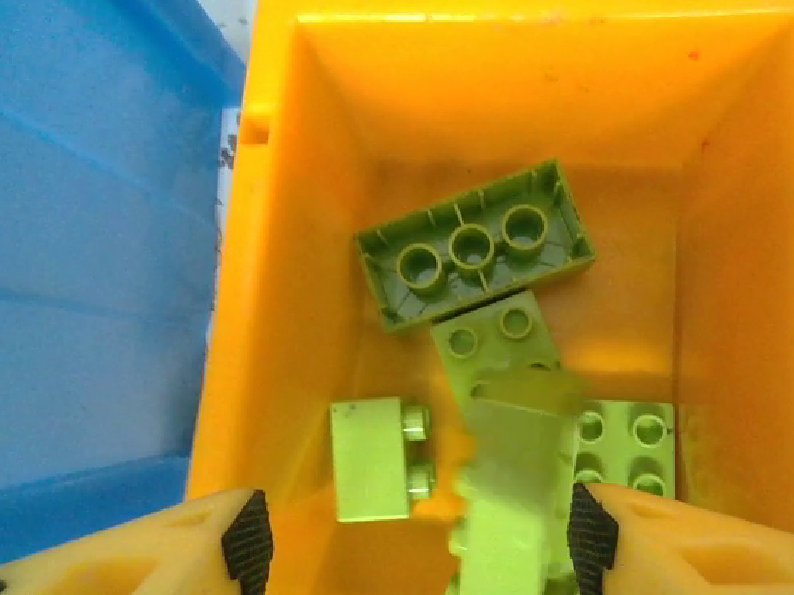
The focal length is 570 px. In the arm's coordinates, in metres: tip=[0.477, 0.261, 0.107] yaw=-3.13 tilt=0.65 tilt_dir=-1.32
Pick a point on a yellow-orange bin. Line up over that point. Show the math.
Yellow-orange bin: pixel (293, 240)
Spot straight below the gripper: (450, 480)
Error right in the picture: about -0.031 m
Error up in the picture: about 0.054 m
Picture right, in the arm's axes = (cos(yaw), sin(yaw)) = (cos(-3.13), sin(-3.13)) = (-1.000, -0.012)
Picture up, in the arm's axes = (-sin(yaw), cos(yaw)) = (0.012, -1.000)
Move = error right * picture right + error up * picture up = -0.031 * (-1.000, -0.012) + 0.054 * (0.012, -1.000) = (0.032, -0.054) m
Target = tip + move = (0.477, 0.261) + (0.032, -0.054) = (0.509, 0.207) m
Length of the move = sqrt(0.032^2 + (-0.054)^2) = 0.063 m
Lined up already (within 0.02 m)? 0.063 >= 0.02, so no
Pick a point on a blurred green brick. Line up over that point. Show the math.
Blurred green brick: pixel (509, 515)
Spot straight below the gripper: (450, 480)
Error right in the picture: about 0.014 m
Error up in the picture: about -0.007 m
Picture right, in the arm's axes = (cos(yaw), sin(yaw)) = (cos(-3.13), sin(-3.13)) = (-1.000, -0.012)
Picture up, in the arm's axes = (-sin(yaw), cos(yaw)) = (0.012, -1.000)
Move = error right * picture right + error up * picture up = 0.014 * (-1.000, -0.012) + (-0.007) * (0.012, -1.000) = (-0.014, 0.007) m
Target = tip + move = (0.477, 0.261) + (-0.014, 0.007) = (0.463, 0.268) m
Length of the move = sqrt((-0.014)^2 + 0.007^2) = 0.016 m
Lined up already (within 0.02 m)? 0.016 < 0.02, so yes
